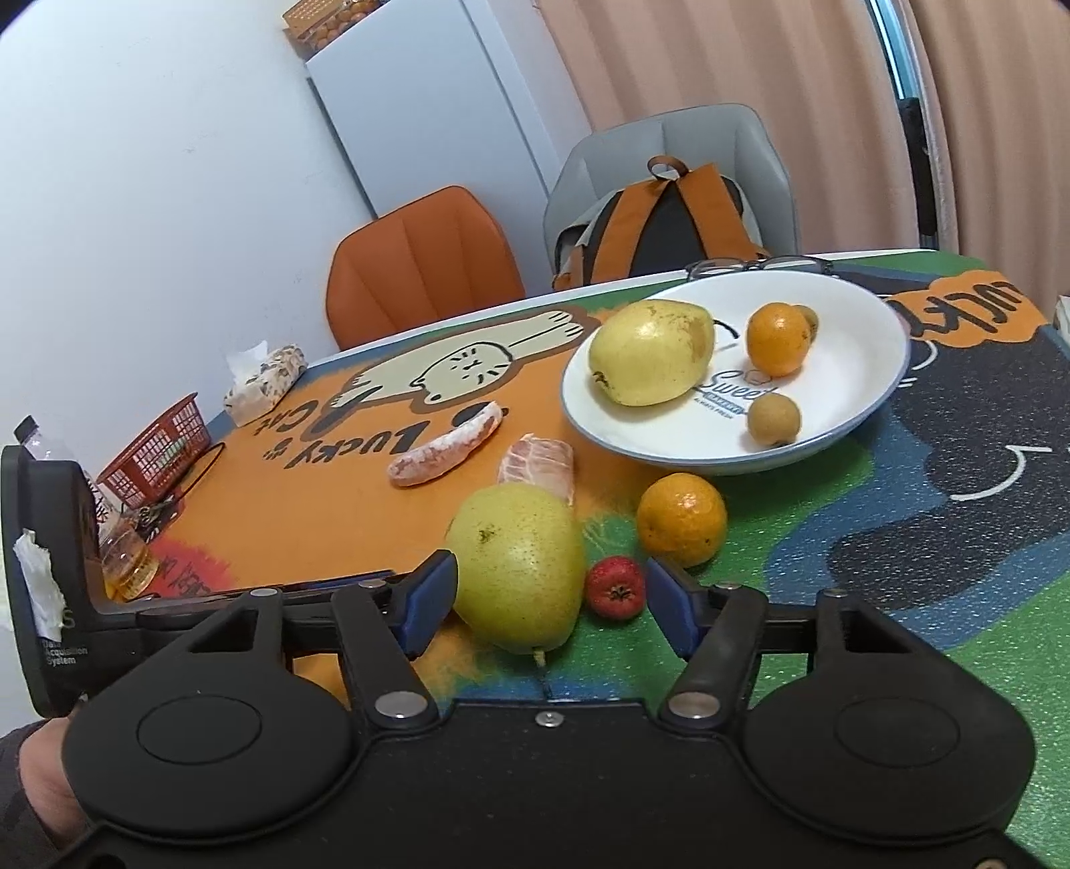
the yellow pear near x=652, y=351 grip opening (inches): 2.9
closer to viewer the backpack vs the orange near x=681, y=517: orange
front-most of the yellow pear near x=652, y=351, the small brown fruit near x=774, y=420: small brown fruit
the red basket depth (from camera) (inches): 22.8
